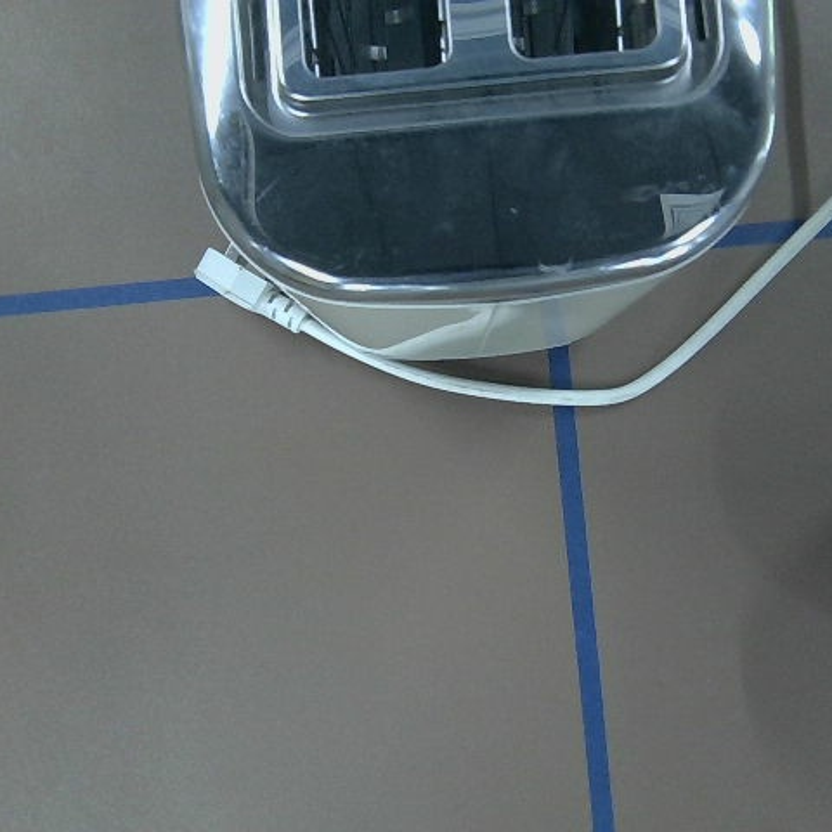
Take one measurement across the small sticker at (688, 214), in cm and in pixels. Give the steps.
Real size: about 1.2 cm
Edge pixels: (665, 216), (713, 212)
Size in the image = sqrt((713 - 665)^2 + (216 - 212)^2) = 48 px
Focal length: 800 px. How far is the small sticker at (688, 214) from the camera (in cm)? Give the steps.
Depth = focal length * real size / size in the image = 800 * 1.2 / 48 = 20.0 cm
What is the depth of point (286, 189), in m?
0.21
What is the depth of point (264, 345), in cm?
39.2
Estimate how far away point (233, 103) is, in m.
0.21
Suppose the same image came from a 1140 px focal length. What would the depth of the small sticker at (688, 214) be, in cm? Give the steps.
Depth = focal length * real size / size in the image = 1140 * 1.2 / 48 = 28.5 cm
